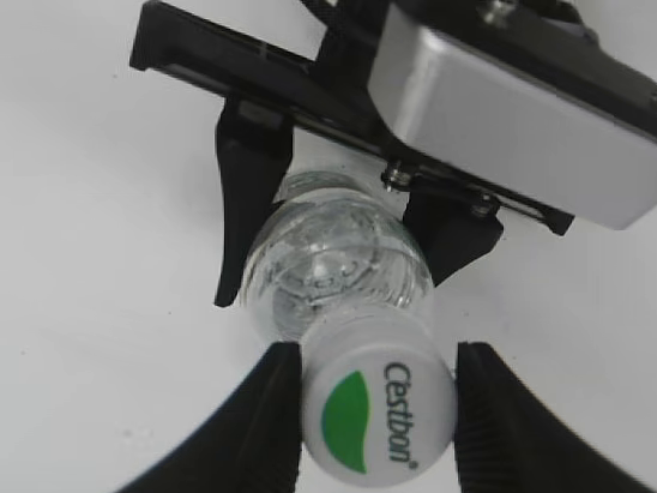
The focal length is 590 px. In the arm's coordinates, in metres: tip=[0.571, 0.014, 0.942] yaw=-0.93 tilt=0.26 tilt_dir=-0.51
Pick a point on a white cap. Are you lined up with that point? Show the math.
White cap: at (375, 409)
Where the gripper would land: (381, 389)
Gap right in the image ≈ -0.003 m
Gap up in the image ≈ 0.002 m
Image right, in the arm's axes = (cos(yaw), sin(yaw)) = (cos(-0.93), sin(-0.93)) = (0.598, -0.802)
Image up, in the arm's axes = (-sin(yaw), cos(yaw)) = (0.802, 0.598)
Move = gap right × image right + gap up × image up = -0.003 × (0.598, -0.802) + 0.002 × (0.802, 0.598) = (0.000, 0.004) m
Target = tip + move = (0.571, 0.014) + (0.000, 0.004) = (0.571, 0.018) m
Length of the move = √(0.000² + 0.004²) = 0.004 m
Lined up (within 0.02 m)? 0.004 < 0.02, so yes
